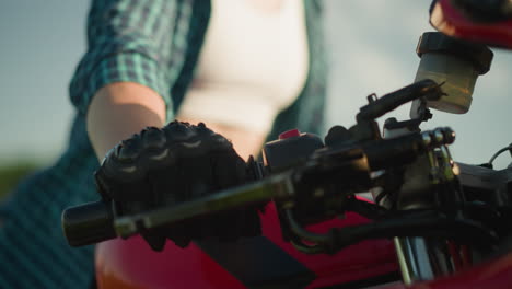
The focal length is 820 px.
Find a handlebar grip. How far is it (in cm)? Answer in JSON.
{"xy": [88, 223], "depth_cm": 63.0}
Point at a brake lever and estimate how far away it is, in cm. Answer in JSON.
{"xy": [208, 204], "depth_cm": 52.5}
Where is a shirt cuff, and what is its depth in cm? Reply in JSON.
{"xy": [118, 73], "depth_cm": 103.6}
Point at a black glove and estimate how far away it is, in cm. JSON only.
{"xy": [176, 181], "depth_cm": 58.6}
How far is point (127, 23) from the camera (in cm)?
115.5
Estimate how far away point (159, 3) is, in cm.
126.1
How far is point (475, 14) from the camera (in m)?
0.54
